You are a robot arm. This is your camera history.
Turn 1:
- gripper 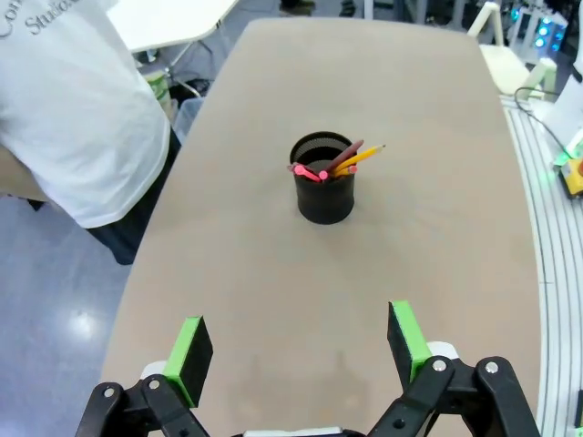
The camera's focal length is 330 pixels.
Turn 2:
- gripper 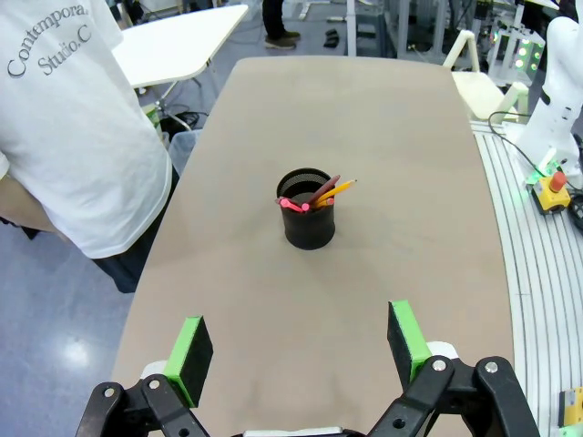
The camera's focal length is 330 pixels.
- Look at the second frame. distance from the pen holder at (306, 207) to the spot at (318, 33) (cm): 323.4
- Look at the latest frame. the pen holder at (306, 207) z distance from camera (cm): 43.4
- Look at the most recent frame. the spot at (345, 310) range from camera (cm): 46.2
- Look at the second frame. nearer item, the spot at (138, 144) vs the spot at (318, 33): spot at (138, 144)
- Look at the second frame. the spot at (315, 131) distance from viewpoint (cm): 67.0
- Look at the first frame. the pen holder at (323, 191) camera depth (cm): 39.2
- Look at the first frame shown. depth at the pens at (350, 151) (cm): 37.6
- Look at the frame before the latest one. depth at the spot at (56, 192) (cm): 53.2
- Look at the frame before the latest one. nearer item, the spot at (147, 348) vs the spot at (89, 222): spot at (147, 348)
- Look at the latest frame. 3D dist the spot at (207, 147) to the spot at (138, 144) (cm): 15.1
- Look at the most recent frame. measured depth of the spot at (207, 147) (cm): 68.1
